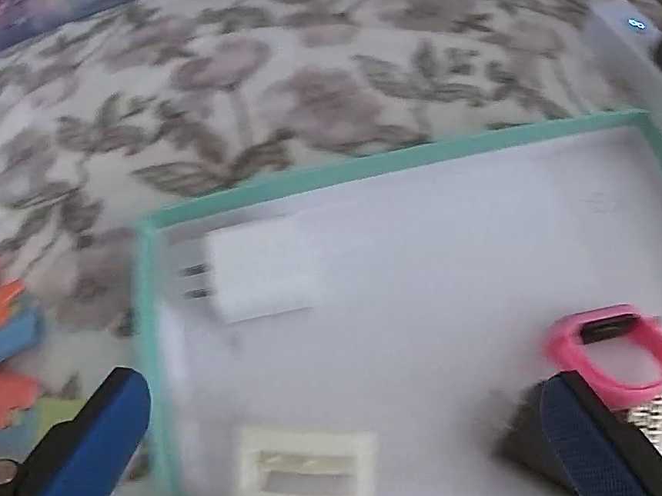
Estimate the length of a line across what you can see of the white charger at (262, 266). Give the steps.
Actual span ≈ 4.4 cm
Endpoints: (254, 220), (271, 316)
Apparent span = √((271 - 254)² + (316 - 220)²) = 97 px
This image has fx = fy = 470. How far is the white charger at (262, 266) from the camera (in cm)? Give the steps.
Depth = focal length · actual span / apparent span = 470 · 4.4 / 97 = 21.3 cm
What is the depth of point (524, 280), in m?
0.221
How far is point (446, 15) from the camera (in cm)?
31.7
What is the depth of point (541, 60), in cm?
29.4
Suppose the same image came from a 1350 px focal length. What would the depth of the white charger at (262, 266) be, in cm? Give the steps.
Depth = focal length · actual span / apparent span = 1350 · 4.4 / 97 = 61.2 cm
